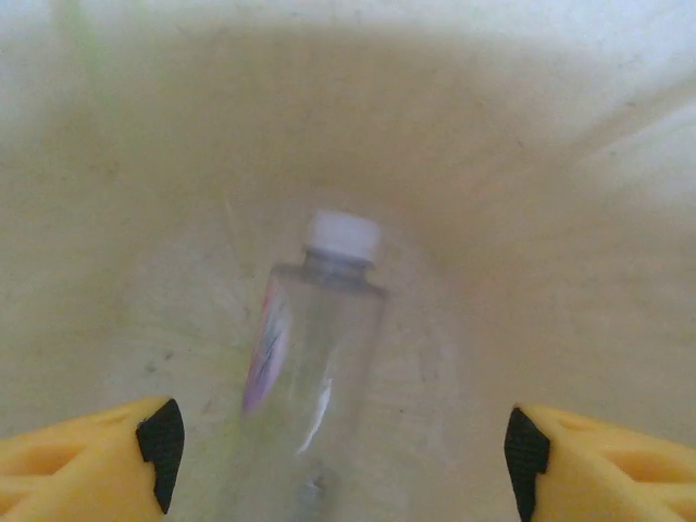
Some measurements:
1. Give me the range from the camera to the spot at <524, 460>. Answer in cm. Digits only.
8.7
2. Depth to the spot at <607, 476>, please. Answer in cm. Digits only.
6.2
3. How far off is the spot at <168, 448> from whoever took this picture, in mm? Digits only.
90
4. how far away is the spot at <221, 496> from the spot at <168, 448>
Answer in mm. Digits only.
174
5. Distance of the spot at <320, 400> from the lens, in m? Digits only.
0.243
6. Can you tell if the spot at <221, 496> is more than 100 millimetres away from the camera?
Yes.
